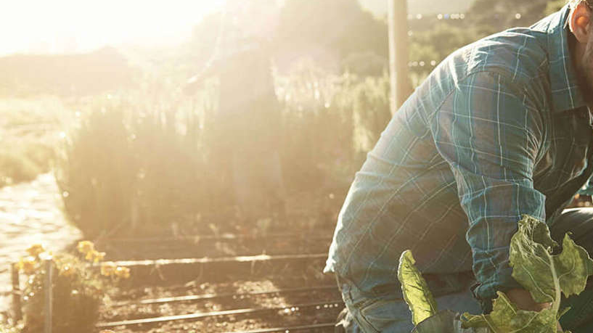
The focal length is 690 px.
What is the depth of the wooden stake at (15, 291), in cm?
340.0
